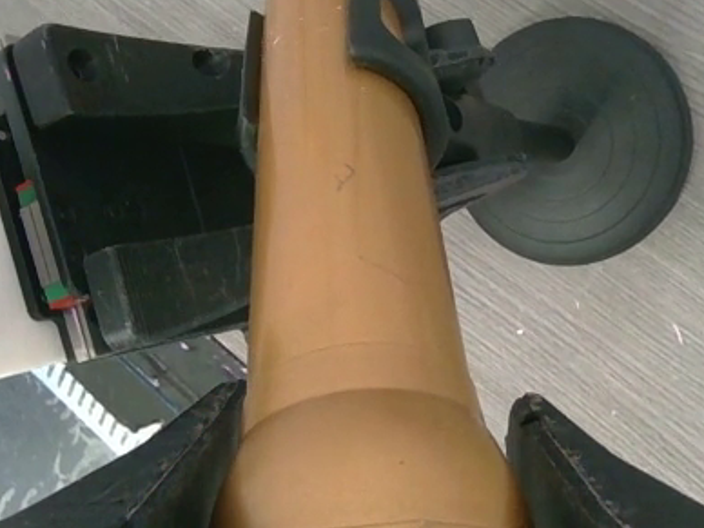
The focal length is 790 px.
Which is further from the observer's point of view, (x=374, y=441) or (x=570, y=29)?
(x=570, y=29)

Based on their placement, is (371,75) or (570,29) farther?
(570,29)

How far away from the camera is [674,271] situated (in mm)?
354

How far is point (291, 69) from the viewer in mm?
161

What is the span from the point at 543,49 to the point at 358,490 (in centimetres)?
30.3

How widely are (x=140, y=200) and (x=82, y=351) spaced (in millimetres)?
40

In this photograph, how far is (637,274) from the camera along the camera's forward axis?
363mm

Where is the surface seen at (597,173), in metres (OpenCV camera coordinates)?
(0.109, -0.040, 0.344)

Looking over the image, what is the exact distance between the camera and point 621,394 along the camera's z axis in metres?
0.376

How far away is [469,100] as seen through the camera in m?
0.230

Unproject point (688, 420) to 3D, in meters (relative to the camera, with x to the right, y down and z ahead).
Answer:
(0.161, 0.074, 0.362)

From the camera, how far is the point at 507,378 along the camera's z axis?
1.324 ft

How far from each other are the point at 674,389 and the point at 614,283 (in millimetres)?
58

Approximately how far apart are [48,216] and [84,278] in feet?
0.052

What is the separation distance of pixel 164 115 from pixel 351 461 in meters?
0.123

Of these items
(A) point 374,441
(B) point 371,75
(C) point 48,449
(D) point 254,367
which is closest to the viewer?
(A) point 374,441

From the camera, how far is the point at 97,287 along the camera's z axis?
17.8cm

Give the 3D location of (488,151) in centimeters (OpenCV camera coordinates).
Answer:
(4.0, -3.2, 22.6)

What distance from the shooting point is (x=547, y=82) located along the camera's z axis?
1.159ft

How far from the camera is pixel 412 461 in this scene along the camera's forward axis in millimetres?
96

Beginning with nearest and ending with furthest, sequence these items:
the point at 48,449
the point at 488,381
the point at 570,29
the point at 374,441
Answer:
the point at 374,441
the point at 570,29
the point at 488,381
the point at 48,449

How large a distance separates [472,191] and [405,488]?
0.445 feet

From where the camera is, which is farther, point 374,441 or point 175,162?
point 175,162
